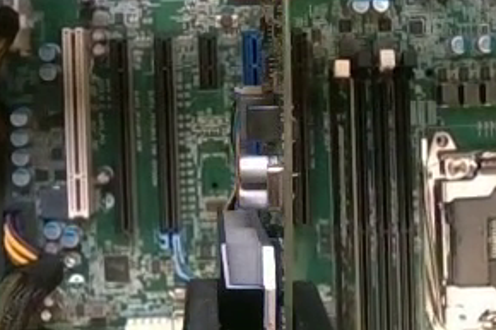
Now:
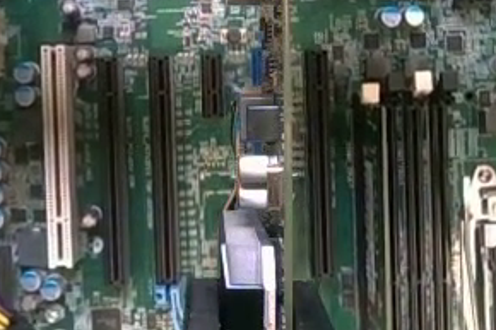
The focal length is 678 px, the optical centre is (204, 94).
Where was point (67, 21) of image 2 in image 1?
[84, 8]
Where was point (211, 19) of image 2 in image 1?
[207, 7]
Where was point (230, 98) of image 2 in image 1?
[223, 74]
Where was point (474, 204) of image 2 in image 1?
[433, 165]
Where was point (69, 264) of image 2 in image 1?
[85, 214]
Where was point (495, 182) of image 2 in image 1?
[451, 146]
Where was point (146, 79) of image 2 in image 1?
[151, 58]
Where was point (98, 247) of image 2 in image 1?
[110, 202]
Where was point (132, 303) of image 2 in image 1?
[139, 251]
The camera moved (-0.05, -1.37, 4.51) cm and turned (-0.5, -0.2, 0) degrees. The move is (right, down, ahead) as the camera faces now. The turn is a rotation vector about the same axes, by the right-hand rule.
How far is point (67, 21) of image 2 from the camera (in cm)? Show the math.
In image 1: (84, 8)
Lens distortion: small
Without the rotation = (84, 8) rotated by (0.5, 0.2, 0) degrees = (86, 2)
Parallax in x = 86 − 67 = 19 px
Pixels from centre = 86 − 204 = -118 px
Depth = (focal length × move right − pixels from centre × move ahead) ÷ parallax = (678 × (-0.05) − (-118) × 4.51) ÷ 19 = (-33.9 − (-532.18)) ÷ 19 = 498.28 ÷ 19 = 26.2 cm
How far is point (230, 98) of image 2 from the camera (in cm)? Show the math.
In image 1: (223, 74)
Lens distortion: small
Without the rotation = (223, 74) rotated by (0.5, 0.2, 0) degrees = (225, 68)
Parallax in y = 68 − 98 = -30 px
Pixels from centre = 68 − 94 = -26 px
Depth = (focal length × move down − pixels from centre × move ahead) ÷ parallax = (678 × (-1.37) − (-26) × 4.51) ÷ (-30) = (-928.86 − (-117.26)) ÷ (-30) = -811.6 ÷ (-30) = 27.1 cm
